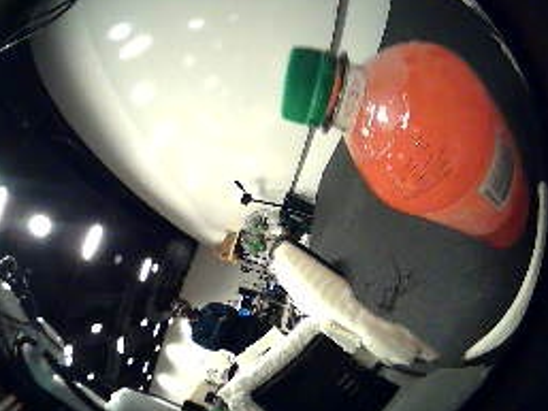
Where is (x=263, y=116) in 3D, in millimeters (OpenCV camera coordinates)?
(-44, -435, 734)

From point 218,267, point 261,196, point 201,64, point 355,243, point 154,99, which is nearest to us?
point 355,243

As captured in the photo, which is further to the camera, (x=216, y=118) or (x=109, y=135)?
(x=109, y=135)

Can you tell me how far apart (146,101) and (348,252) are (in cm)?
130.7

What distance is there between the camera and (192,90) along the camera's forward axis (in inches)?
25.58

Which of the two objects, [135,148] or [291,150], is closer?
[291,150]

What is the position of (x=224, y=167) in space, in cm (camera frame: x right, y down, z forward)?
(-36.8, -29.0, 119.2)

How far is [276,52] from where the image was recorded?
452 mm

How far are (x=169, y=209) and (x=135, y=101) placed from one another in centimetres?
251.7

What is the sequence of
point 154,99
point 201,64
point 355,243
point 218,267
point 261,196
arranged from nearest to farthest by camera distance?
point 355,243
point 201,64
point 154,99
point 261,196
point 218,267

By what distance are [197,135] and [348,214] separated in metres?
0.98

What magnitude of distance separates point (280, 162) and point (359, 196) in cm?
64.3

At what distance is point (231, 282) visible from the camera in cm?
524.8

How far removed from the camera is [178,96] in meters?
0.69

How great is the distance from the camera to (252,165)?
1090 mm

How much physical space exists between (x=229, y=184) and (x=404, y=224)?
133.2cm

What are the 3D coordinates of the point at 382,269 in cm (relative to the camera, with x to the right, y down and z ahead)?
(20.2, 11.9, 26.6)

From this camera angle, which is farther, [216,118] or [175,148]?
[175,148]

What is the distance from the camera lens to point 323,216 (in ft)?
2.51

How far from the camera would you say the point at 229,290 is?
5.12 m

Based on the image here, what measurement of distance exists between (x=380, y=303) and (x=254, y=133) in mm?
877

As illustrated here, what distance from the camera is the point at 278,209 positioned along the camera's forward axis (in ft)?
5.18

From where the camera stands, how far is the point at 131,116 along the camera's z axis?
856 mm
